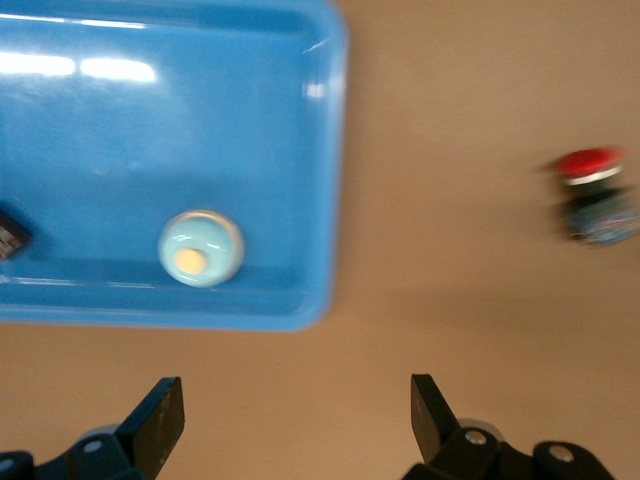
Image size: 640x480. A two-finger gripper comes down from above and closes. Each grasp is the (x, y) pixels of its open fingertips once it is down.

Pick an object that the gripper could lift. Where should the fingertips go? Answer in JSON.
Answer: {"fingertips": [[164, 210], [244, 276]]}

